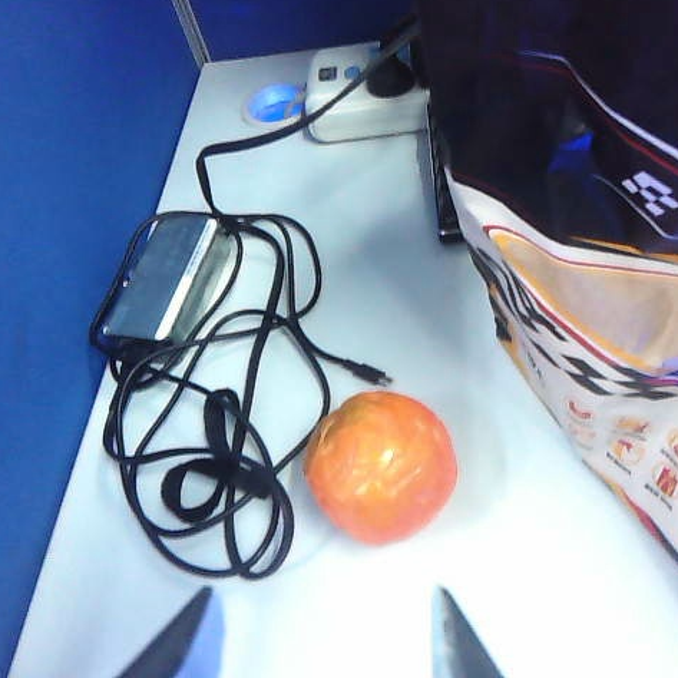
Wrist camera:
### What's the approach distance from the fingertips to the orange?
165 millimetres.

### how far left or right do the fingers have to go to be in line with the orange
4 millimetres right.

